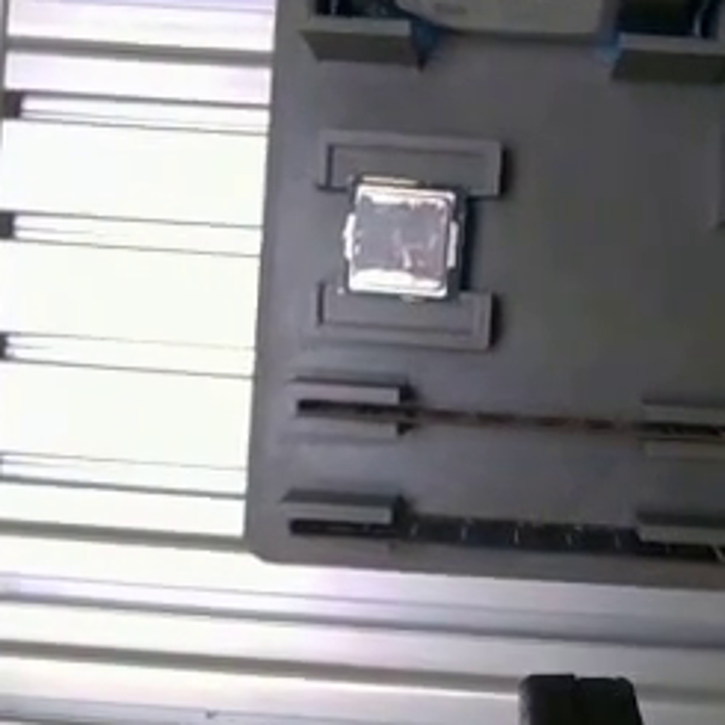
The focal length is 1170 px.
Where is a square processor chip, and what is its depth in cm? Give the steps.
Location: (406, 223)
Edge pixels: (343, 233), (461, 246)
Size in the image = sqrt((461 - 343)^2 + (246 - 233)^2) = 119 px
True size ≈ 3.6 cm
Distance from the camera = focal length * true size / size in the image = 1170 * 3.6 / 119 = 35.4 cm
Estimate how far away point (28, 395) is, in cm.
37.9
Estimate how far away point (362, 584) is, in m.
0.38
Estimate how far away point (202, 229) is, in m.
0.38
